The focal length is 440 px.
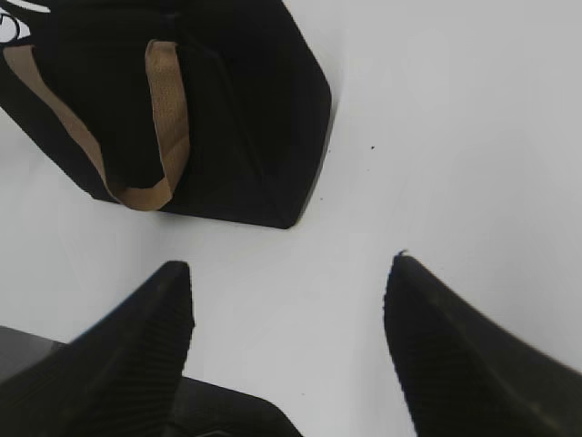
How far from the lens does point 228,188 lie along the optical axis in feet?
1.23

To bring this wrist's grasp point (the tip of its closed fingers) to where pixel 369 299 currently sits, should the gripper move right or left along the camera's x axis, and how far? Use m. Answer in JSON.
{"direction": "right", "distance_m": 0.066}

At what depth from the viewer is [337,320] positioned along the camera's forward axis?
14.83 inches

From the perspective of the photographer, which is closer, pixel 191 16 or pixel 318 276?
pixel 191 16

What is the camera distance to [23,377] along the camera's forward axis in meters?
0.07

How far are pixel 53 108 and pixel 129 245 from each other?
0.17 meters

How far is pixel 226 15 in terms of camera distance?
0.987ft

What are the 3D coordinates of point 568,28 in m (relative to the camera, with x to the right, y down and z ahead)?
(0.265, -0.166, 0.431)

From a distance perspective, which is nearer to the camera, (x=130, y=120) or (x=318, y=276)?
(x=130, y=120)

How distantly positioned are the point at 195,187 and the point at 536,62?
33.9cm

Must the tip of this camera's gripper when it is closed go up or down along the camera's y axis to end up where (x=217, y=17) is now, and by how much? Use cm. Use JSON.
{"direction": "up", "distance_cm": 14.7}

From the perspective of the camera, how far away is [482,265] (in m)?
0.36

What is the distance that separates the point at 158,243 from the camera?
46.8 cm

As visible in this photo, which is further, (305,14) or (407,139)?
(305,14)

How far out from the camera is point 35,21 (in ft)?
1.11

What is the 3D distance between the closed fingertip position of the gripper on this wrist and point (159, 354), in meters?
0.04

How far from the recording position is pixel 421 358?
0.10 meters

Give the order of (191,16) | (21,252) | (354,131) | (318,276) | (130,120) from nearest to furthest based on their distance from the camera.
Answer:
(191,16)
(130,120)
(318,276)
(354,131)
(21,252)

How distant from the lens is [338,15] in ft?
1.73

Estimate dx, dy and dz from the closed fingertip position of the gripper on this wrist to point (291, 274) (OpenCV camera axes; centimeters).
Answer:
(0.0, 4.1, 28.6)

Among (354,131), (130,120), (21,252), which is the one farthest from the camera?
(21,252)

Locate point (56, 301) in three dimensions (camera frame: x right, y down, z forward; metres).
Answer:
(-0.251, 0.106, 0.478)

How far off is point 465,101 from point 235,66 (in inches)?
9.35

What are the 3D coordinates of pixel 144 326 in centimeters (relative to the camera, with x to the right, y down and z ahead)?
(-2.9, 2.4, 8.7)

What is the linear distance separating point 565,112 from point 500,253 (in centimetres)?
14.5

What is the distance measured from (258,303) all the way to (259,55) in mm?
214

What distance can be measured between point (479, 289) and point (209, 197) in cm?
23.7
